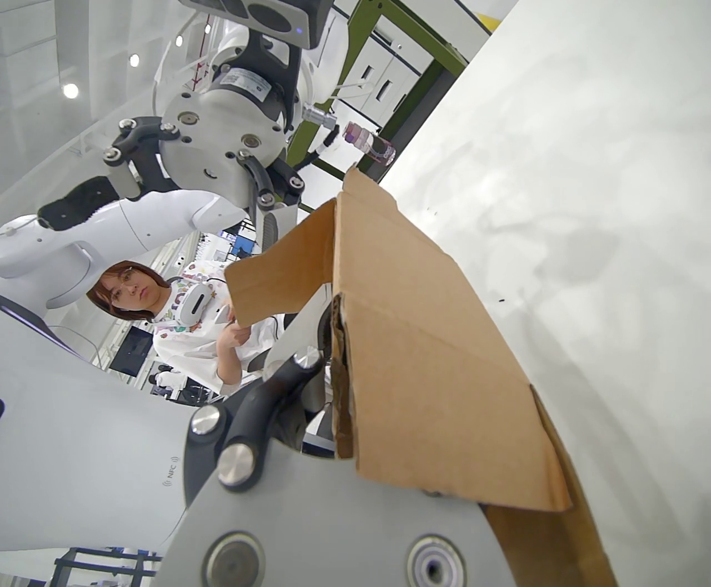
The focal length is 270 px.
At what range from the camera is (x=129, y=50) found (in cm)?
361.2

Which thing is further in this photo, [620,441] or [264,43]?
[264,43]

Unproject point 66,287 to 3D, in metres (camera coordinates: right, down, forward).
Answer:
(-0.450, 0.018, 0.384)

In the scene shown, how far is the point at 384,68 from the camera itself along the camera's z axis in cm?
121.5

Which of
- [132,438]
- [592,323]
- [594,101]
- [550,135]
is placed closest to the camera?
[592,323]

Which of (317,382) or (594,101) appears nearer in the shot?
(317,382)

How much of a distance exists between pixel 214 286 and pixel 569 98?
3.226 ft

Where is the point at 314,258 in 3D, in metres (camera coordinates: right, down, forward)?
(-0.023, -0.012, 0.163)

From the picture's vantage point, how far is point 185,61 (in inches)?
185.94

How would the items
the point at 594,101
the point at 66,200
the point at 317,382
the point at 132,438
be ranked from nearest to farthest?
the point at 317,382 < the point at 66,200 < the point at 594,101 < the point at 132,438

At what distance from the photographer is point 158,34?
3898 millimetres

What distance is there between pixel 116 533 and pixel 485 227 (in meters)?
0.59

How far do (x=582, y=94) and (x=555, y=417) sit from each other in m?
0.26

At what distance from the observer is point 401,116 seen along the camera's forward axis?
3.147 feet

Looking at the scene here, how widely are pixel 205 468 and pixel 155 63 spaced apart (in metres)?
6.44

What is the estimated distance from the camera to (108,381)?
35.3 cm

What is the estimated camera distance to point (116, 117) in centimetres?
392.8

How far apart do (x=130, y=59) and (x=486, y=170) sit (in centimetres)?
589.1

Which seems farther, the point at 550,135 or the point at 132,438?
the point at 132,438

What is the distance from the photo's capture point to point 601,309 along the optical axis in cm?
15.8

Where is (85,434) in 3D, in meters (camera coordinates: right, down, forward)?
(-0.328, 0.195, 0.290)

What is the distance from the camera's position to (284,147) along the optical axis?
0.17m

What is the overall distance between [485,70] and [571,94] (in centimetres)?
16.5
